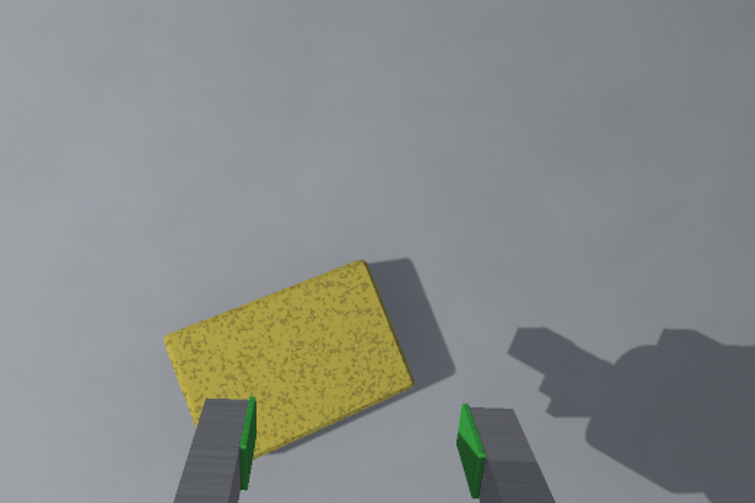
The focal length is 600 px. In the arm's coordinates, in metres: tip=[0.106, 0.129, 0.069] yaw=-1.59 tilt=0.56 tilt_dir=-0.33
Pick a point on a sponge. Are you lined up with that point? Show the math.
Sponge: pixel (296, 355)
Going straight down, the gripper lands at: (289, 383)
Error right in the picture: about 0.003 m
Error up in the picture: about 0.011 m
Picture right, in the arm's axes = (cos(yaw), sin(yaw)) = (cos(-1.59), sin(-1.59)) = (-0.019, -1.000)
Picture up, in the arm's axes = (-sin(yaw), cos(yaw)) = (1.000, -0.019)
Move = error right * picture right + error up * picture up = 0.003 * (-0.019, -1.000) + 0.011 * (1.000, -0.019) = (0.011, -0.003) m
Goal = tip + move = (0.106, 0.129) + (0.011, -0.003) = (0.117, 0.126) m
Distance to move = sqrt(0.011^2 + (-0.003)^2) = 0.011 m
Lined up (within 0.02 m)? 0.011 < 0.02, so yes
